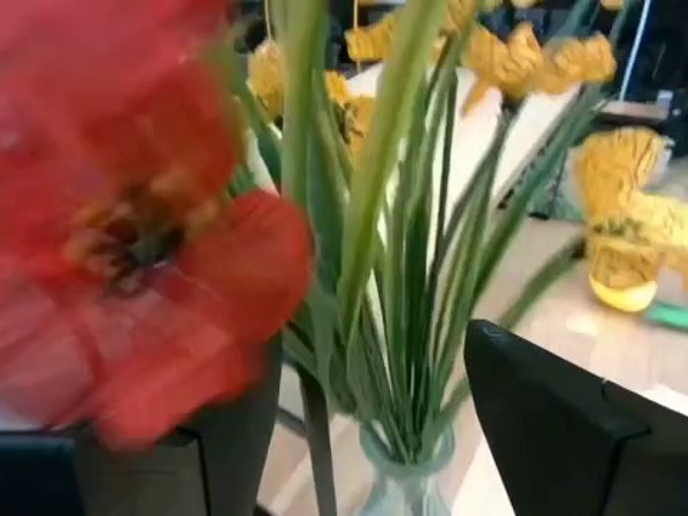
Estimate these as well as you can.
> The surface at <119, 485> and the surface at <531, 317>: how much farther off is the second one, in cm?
Around 36 cm deeper.
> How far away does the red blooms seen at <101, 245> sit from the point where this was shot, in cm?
Around 6 cm.
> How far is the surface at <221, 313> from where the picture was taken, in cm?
Approximately 7 cm.
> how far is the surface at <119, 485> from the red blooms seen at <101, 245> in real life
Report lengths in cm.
Around 3 cm, point to point.
